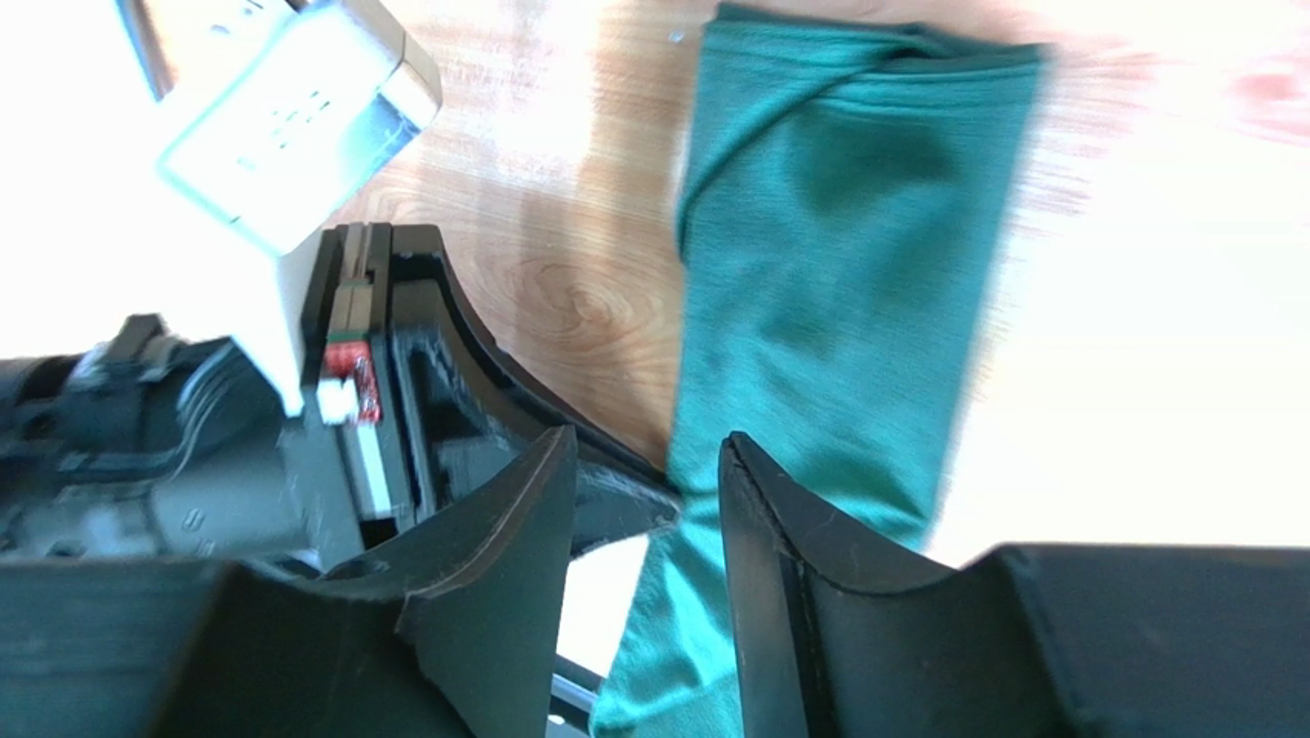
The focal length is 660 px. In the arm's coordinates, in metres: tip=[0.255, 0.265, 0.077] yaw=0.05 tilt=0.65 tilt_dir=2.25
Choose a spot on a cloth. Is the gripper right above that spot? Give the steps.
Cloth: at (857, 131)
Where the gripper would land: (727, 355)
Offset right in the image: about 0.031 m
Offset up in the image: about 0.065 m
Image right, in the arm's axes = (cos(yaw), sin(yaw)) = (cos(0.05), sin(0.05)) = (0.999, 0.050)
Image up, in the arm's axes = (-sin(yaw), cos(yaw)) = (-0.050, 0.999)
Move = offset right * image right + offset up * image up = 0.031 * (0.999, 0.050) + 0.065 * (-0.050, 0.999) = (0.028, 0.066) m
Target = tip + move = (0.255, 0.265) + (0.028, 0.066) = (0.283, 0.331) m
Length of the move = sqrt(0.028^2 + 0.066^2) = 0.072 m
Lined up (within 0.02 m)? 0.072 >= 0.02, so no
